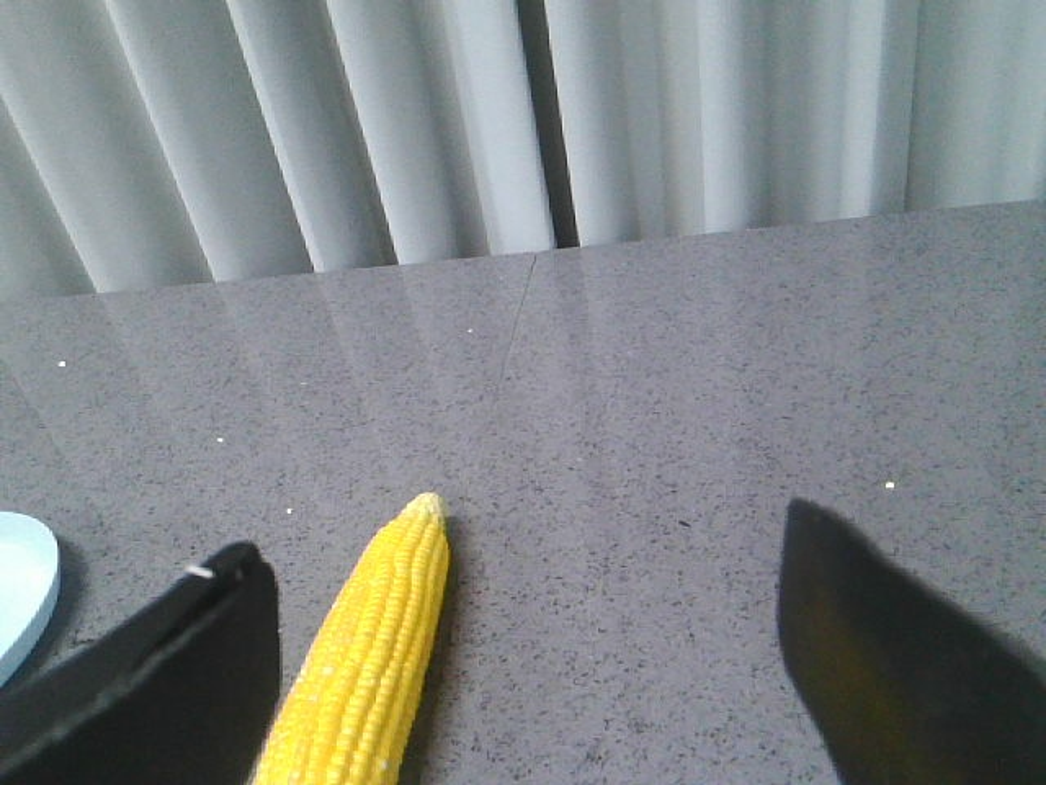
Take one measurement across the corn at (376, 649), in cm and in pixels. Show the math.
Real size ≈ 4.6 cm
Edges: (320, 631), (426, 666)
Size in the image = √((426 - 320)² + (666 - 631)²) = 112 px
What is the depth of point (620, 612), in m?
0.377
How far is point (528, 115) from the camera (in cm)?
67.8
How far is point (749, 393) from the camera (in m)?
0.502
